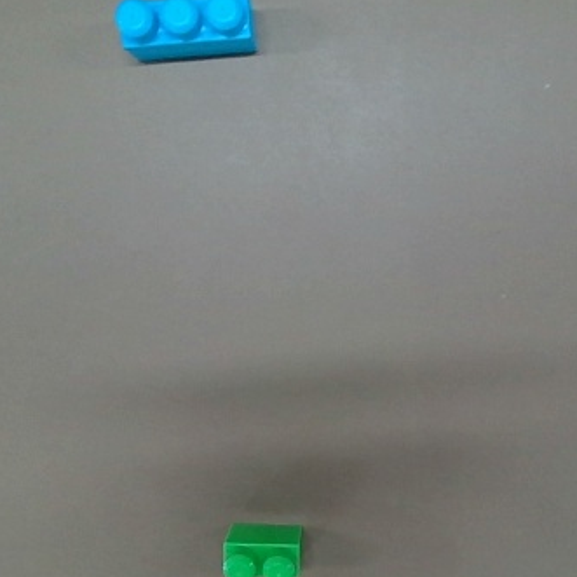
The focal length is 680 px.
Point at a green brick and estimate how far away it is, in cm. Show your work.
Pixel: (264, 553)
Edges: (222, 553), (300, 556)
Size in pixels = √((300 − 222)² + (556 − 553)²) = 78 px
Real size ≈ 6.4 cm
Depth = focal length × real size / size in pixels = 680 × 6.4 / 78 = 55.8 cm
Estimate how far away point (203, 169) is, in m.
0.53
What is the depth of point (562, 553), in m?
0.59
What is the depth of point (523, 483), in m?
0.58
